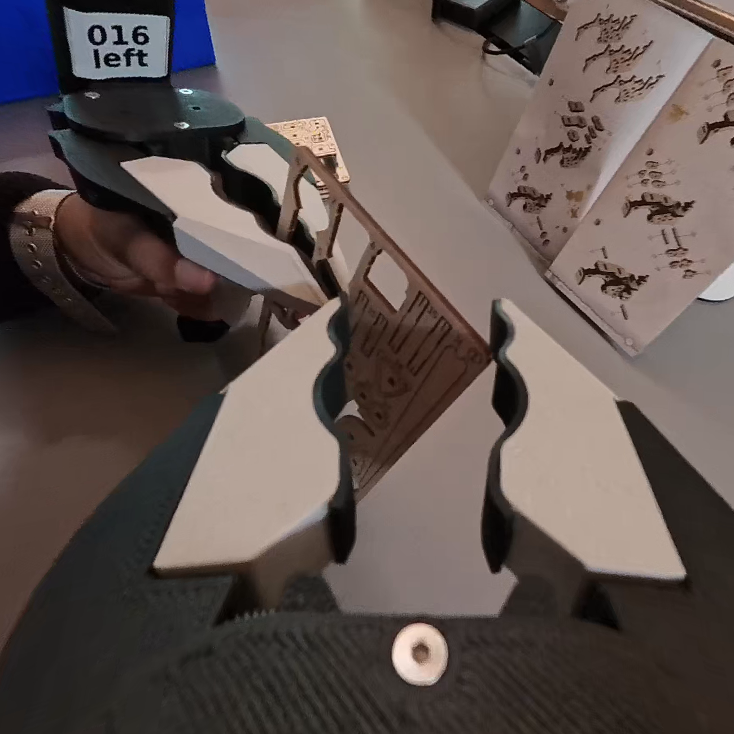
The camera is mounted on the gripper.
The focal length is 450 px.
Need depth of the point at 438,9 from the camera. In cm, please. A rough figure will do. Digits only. 52
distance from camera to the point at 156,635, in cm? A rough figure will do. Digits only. 6
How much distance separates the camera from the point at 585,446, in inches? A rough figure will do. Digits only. 3
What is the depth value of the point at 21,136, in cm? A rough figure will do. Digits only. 41
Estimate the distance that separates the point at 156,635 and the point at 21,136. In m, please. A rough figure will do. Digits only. 0.50
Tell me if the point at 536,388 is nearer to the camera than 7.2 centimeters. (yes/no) no
